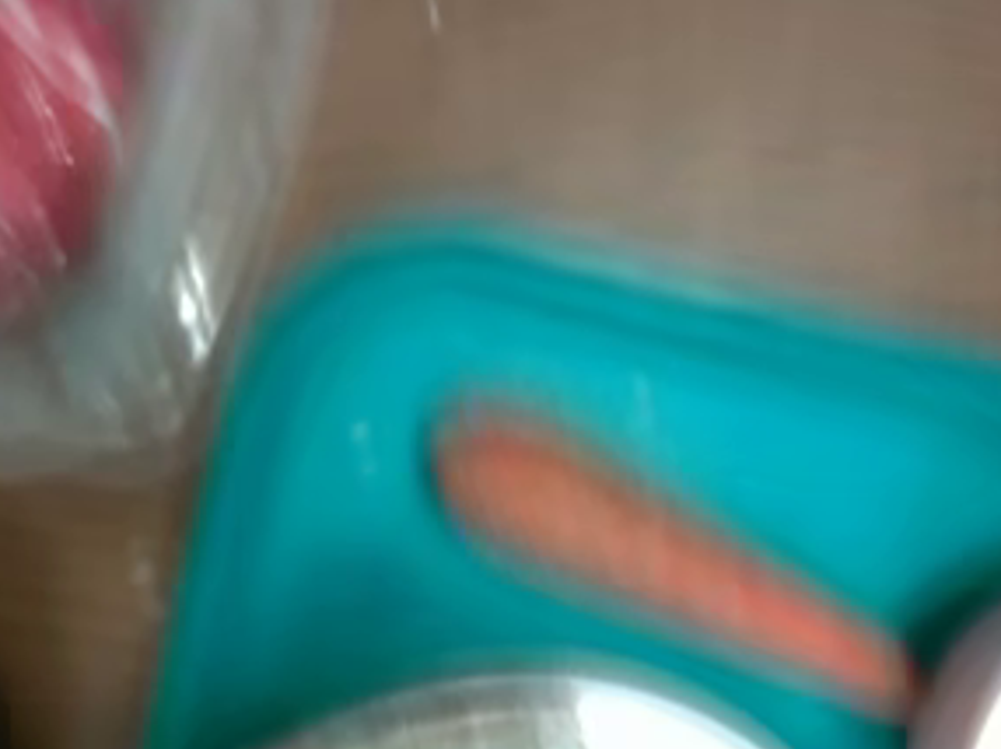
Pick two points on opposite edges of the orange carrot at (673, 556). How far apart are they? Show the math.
Real size ≈ 12.1 cm
Edge pixels: (438, 446), (906, 666)
Size in the image = √((906 − 438)² + (666 − 446)²) = 517 px
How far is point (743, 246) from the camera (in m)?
0.268
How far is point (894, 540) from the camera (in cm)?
27.8
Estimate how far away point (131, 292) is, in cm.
24.3
